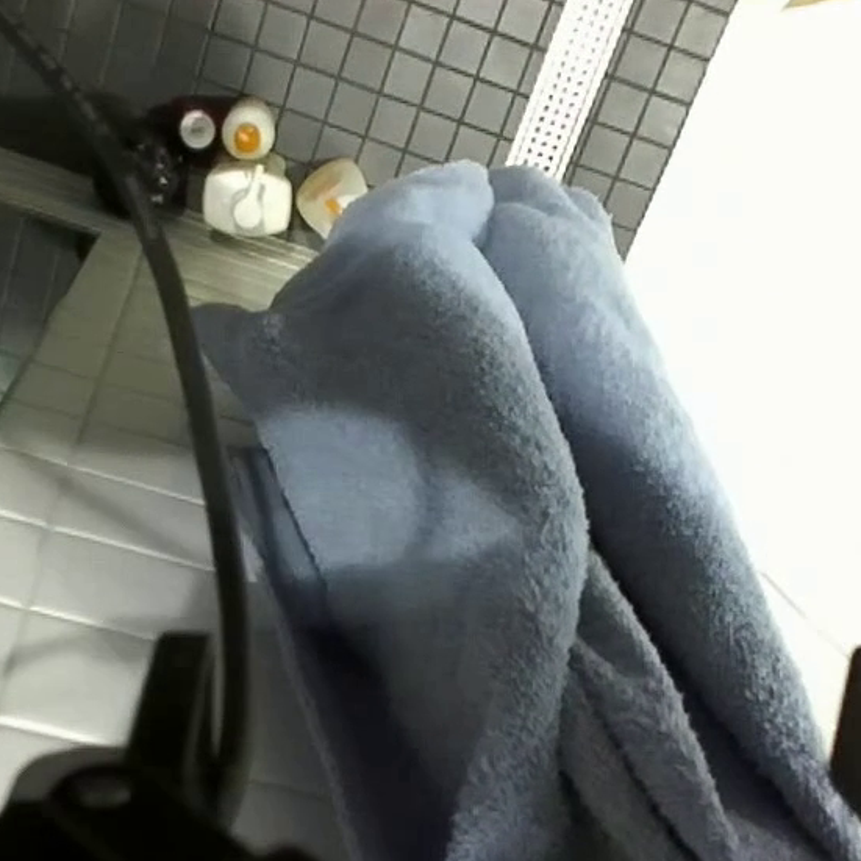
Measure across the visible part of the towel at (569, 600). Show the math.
True size ≈ 14.8 cm
Edge pixels: (319, 703), (736, 533)
Apparent size = √((736 - 319)² + (703 - 533)²) = 450 px
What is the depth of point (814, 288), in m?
1.45
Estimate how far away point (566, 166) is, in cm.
135.7
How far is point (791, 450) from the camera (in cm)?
125.8
